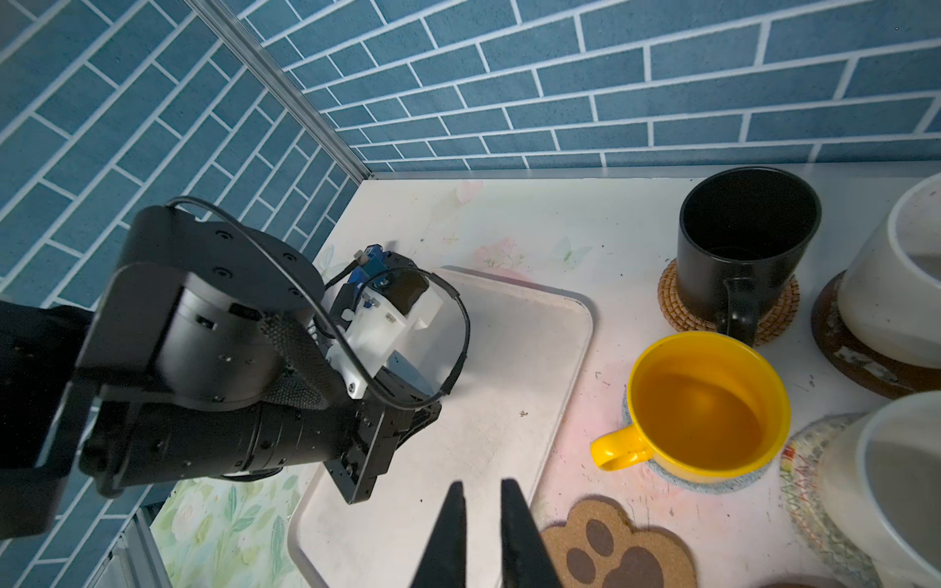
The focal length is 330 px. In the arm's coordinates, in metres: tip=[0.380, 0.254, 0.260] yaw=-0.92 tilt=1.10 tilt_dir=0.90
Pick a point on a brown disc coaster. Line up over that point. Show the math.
Brown disc coaster: at (779, 317)
Going straight down, the gripper lands at: (601, 523)
Gap right in the picture ≈ 0.178 m
Gap up in the picture ≈ 0.138 m
Picture right, in the arm's axes = (cos(yaw), sin(yaw)) = (cos(-0.92), sin(-0.92)) = (0.606, -0.796)
Picture up, in the arm's axes = (-sin(yaw), cos(yaw)) = (0.796, 0.606)
Move = gap right * picture right + gap up * picture up = 0.178 * (0.606, -0.796) + 0.138 * (0.796, 0.606) = (0.218, -0.058) m
Goal = tip + move = (0.380, 0.254) + (0.218, -0.058) = (0.598, 0.196) m
Length of the move = sqrt(0.218^2 + (-0.058)^2) = 0.226 m
Already lined up (within 0.02 m)? 0.226 >= 0.02, so no
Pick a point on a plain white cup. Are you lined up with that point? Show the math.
Plain white cup: at (864, 486)
Going straight down, the gripper lands at: (601, 523)
Gap right in the picture ≈ 0.135 m
Gap up in the picture ≈ 0.008 m
Picture right, in the arm's axes = (cos(yaw), sin(yaw)) = (cos(-0.92), sin(-0.92)) = (0.606, -0.796)
Picture up, in the arm's axes = (-sin(yaw), cos(yaw)) = (0.796, 0.606)
Move = gap right * picture right + gap up * picture up = 0.135 * (0.606, -0.796) + 0.008 * (0.796, 0.606) = (0.088, -0.103) m
Goal = tip + move = (0.380, 0.254) + (0.088, -0.103) = (0.468, 0.151) m
Length of the move = sqrt(0.088^2 + (-0.103)^2) = 0.135 m
Lined up (within 0.02 m)? 0.135 >= 0.02, so no
